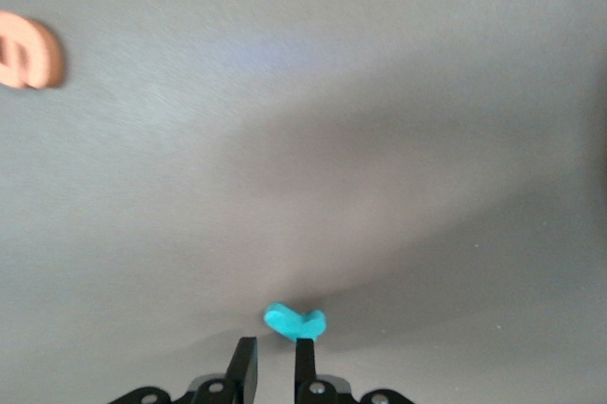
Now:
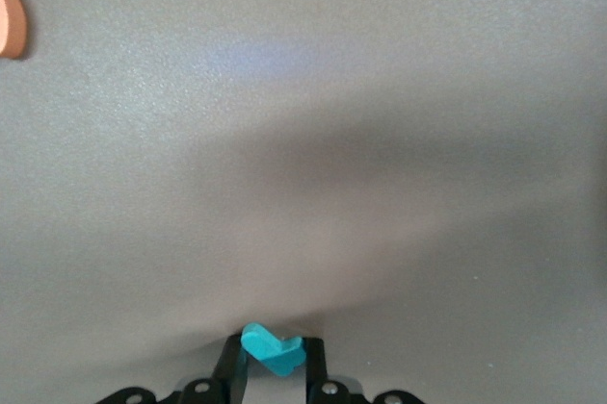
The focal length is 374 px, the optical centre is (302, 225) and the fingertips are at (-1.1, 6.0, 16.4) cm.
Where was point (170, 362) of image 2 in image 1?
[202, 342]
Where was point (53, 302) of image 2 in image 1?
[100, 294]
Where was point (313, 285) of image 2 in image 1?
[327, 263]
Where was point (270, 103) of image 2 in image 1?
[273, 103]
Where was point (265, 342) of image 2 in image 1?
[286, 319]
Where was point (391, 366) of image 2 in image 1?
[404, 332]
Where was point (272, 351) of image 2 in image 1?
[294, 325]
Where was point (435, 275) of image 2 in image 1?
[440, 246]
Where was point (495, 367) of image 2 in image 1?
[503, 328]
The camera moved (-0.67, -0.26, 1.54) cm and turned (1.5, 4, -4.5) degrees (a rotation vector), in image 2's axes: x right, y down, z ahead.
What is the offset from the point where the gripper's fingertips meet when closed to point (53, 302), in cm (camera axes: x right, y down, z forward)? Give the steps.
Same point in image 1: (100, 294)
Lens distortion: small
Corrected for the turn = (100, 294) rotated by (-1.5, -4, 4.5) degrees = (58, 289)
Shift in y = 289 - 302 = -13 px
Pixels from centre = 289 - 225 = 64 px
Depth = (focal length · move down - pixels from centre · move ahead) / shift = (374 · (-0.26) - 64 · 1.54) / (-13) = (-97.24 - 98.56) / (-13) = -195.8 / (-13) = 15.1 cm
Right of the camera = (x - centre x) · depth / focal length = (53 - 302) · 15.1 / 374 = -10.1 cm
Down from the camera = (y - centre y) · depth / focal length = (302 - 225) · 15.1 / 374 = 3.1 cm
Offset = (right, down, depth) - fingertips = (-10.1, 3.1, 15.1) - (-1.1, 6.0, 16.4) = (-9.0, -2.9, -1.3) cm
Would closing now pinch that exact spot? no
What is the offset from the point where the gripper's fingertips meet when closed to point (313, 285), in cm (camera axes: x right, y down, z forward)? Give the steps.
Same point in image 1: (327, 263)
Lens distortion: small
Corrected for the turn = (327, 263) rotated by (-1.5, -4, 4.5) degrees = (297, 274)
Shift in x = 297 - 313 = -16 px
Pixels from centre = 297 - 302 = -5 px
Depth = (focal length · move right - pixels from centre · move ahead) / shift = (374 · (-0.67) - (-5) · 1.54) / (-16) = (-250.58 - (-7.7)) / (-16) = -242.88 / (-16) = 15.2 cm
Right of the camera = (x - centre x) · depth / focal length = (313 - 302) · 15.2 / 374 = 0.4 cm
Down from the camera = (y - centre y) · depth / focal length = (285 - 225) · 15.2 / 374 = 2.4 cm
Offset = (right, down, depth) - fingertips = (0.4, 2.4, 15.2) - (-1.1, 6.0, 16.4) = (1.5, -3.6, -1.2) cm
Would closing now pinch that exact spot? no
